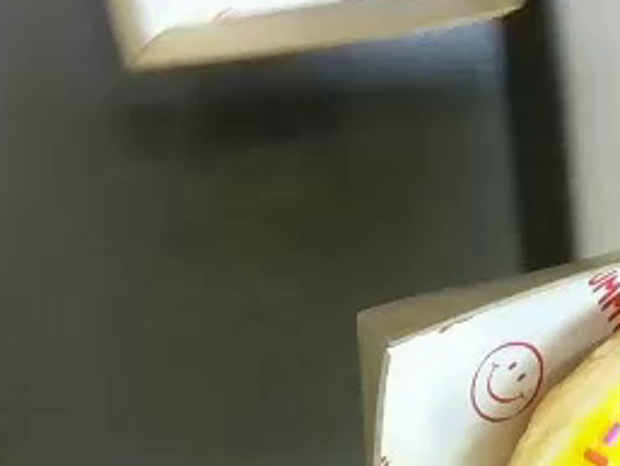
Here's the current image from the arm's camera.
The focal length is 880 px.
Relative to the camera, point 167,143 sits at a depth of 32.7 cm.
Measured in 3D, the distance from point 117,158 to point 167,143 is 2.1 cm.
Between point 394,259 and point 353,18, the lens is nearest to point 353,18.
